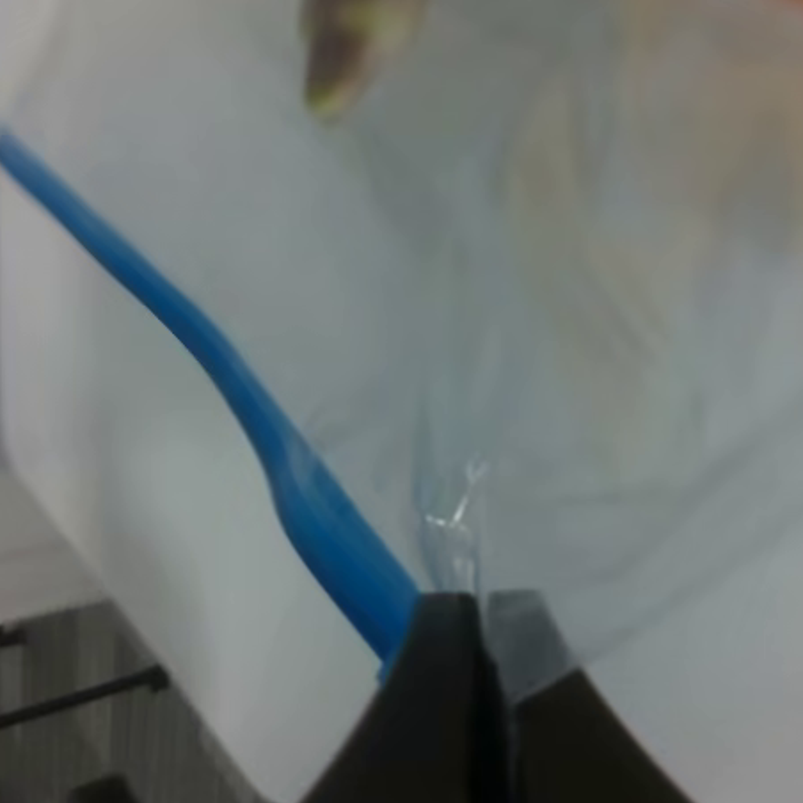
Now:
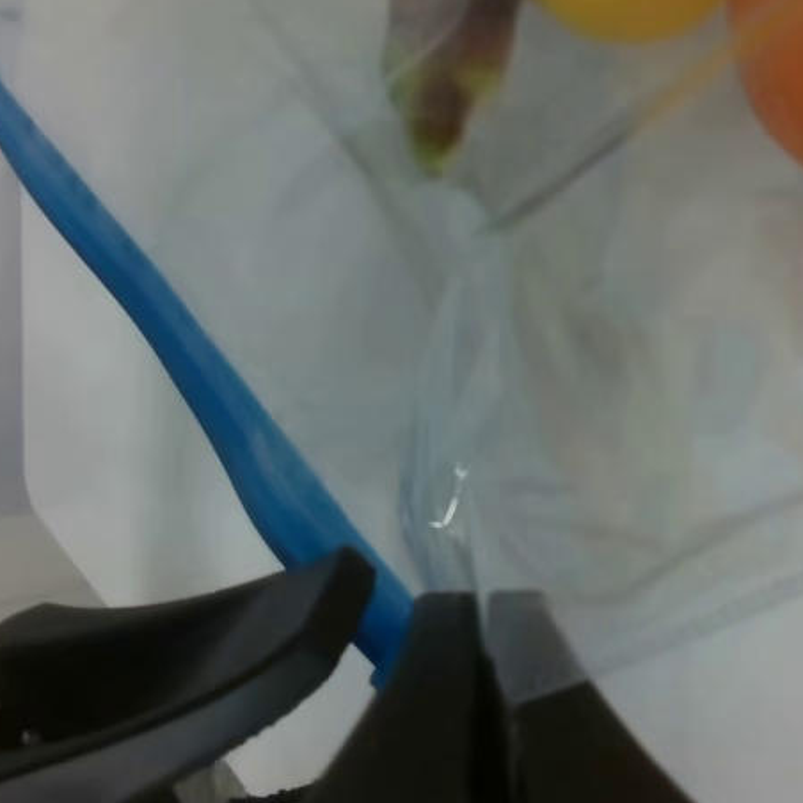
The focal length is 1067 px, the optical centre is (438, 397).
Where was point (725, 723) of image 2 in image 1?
[699, 687]
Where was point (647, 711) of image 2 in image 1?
[621, 673]
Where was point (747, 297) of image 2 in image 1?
[733, 247]
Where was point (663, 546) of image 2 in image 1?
[640, 505]
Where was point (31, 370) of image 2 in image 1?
[10, 322]
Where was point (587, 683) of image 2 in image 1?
on the gripper
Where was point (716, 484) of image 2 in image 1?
[696, 441]
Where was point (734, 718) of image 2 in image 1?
[709, 681]
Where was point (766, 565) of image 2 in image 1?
[745, 526]
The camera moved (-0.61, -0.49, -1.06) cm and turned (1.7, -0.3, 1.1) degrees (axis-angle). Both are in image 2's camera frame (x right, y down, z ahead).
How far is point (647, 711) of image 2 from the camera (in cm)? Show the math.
Match in image 1: (621, 673)
Lens distortion: small
Without the rotation = (621, 673) rotated by (-1.7, 0.3, -1.1) degrees = (634, 704)
Shift in x = 634 - 647 = -13 px
Pixels from centre = 634 - 438 = 196 px
Depth = (focal length × move right - pixels from centre × move ahead) / shift = (1067 × (-0.61) - 196 × (-1.06)) / (-13) = (-650.87 - (-207.76)) / (-13) = -443.11 / (-13) = 34.1 cm
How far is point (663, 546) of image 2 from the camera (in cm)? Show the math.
Match in image 1: (640, 505)
Lens distortion: small
Without the rotation = (640, 505) rotated by (-1.7, 0.3, -1.1) degrees = (649, 533)
Shift in x = 649 - 663 = -14 px
Pixels from centre = 649 - 438 = 211 px
Depth = (focal length × move right - pixels from centre × move ahead) / shift = (1067 × (-0.61) - 211 × (-1.06)) / (-14) = (-650.87 - (-223.66)) / (-14) = -427.21 / (-14) = 30.5 cm
